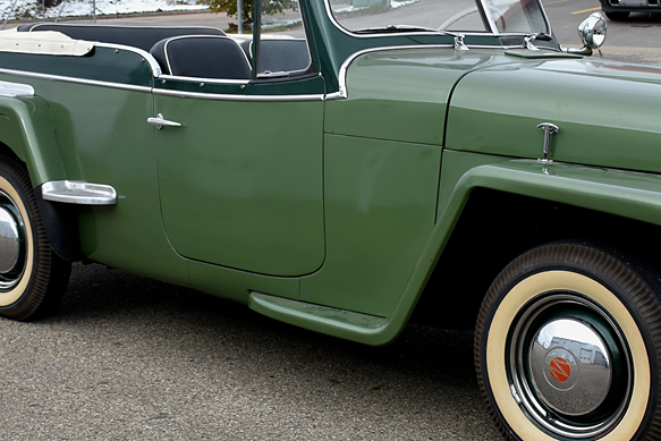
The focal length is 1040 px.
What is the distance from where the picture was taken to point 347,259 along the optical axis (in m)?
3.70

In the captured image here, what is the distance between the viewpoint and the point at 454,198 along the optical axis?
128 inches

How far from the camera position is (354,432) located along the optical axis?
3609mm

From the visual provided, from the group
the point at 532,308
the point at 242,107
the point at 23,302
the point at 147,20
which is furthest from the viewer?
the point at 147,20

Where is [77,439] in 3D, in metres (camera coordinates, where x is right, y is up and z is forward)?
(-0.85, -0.74, 3.62)

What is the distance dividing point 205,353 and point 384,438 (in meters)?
1.15

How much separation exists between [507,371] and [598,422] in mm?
322

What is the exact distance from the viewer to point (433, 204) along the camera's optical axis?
3.42 meters

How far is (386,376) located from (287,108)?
113 cm

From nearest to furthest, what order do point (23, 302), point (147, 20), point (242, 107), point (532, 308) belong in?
point (532, 308) → point (242, 107) → point (23, 302) → point (147, 20)

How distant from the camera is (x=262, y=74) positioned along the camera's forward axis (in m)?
3.94

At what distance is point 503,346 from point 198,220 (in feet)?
4.74

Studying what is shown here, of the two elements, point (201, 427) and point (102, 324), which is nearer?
point (201, 427)

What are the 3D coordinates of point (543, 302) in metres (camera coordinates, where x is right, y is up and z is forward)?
(0.66, -0.25, 3.18)

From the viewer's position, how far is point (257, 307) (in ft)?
13.0

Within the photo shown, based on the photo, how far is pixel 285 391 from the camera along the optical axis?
13.1ft

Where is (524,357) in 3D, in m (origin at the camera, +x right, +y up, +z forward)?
(0.62, -0.44, 3.29)

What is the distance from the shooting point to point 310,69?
3.80 m

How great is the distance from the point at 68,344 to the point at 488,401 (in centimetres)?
206

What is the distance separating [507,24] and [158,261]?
5.79 feet

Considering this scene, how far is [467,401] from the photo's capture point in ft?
12.6

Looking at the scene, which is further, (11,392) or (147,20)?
(147,20)
